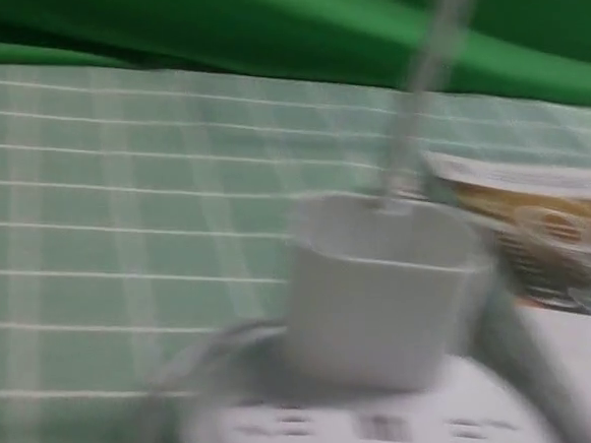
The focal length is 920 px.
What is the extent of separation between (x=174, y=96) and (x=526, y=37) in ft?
0.821

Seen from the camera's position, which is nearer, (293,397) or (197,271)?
(293,397)

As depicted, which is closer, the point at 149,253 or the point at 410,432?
the point at 410,432

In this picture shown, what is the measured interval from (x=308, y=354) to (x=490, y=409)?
70 mm

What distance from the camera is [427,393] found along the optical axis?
335 mm

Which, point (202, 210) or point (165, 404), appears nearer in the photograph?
point (165, 404)

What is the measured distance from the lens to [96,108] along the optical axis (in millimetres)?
574

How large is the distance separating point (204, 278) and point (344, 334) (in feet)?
0.429

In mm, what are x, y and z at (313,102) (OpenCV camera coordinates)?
(13, -82, 633)

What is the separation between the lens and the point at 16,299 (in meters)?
0.401

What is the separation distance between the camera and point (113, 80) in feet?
2.011

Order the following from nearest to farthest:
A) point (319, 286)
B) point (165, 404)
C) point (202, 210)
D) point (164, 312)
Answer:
point (319, 286) < point (165, 404) < point (164, 312) < point (202, 210)

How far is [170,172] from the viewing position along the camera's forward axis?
1.697ft

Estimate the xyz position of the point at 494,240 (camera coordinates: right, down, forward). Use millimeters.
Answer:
(94, 9, 432)

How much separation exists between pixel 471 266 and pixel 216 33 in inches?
14.04

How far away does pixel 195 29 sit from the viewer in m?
0.620

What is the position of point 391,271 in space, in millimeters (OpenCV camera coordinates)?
(32, 17, 306)

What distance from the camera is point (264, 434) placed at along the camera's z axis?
307mm

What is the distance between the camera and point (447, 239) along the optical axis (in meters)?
0.329

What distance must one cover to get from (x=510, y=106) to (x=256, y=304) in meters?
0.340

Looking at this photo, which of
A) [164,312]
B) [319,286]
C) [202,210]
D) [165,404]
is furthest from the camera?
[202,210]

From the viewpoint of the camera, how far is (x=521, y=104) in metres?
0.691

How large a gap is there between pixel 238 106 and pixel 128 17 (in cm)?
9.2
